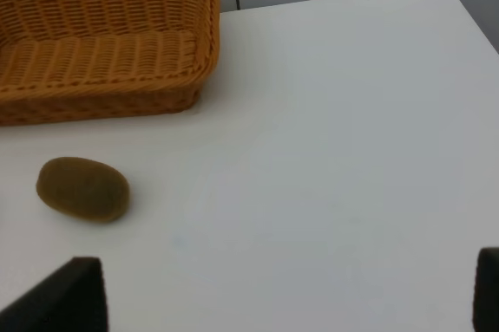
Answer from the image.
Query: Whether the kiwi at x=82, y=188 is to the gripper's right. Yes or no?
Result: No.
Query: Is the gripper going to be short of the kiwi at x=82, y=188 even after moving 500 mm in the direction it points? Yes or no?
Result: No.
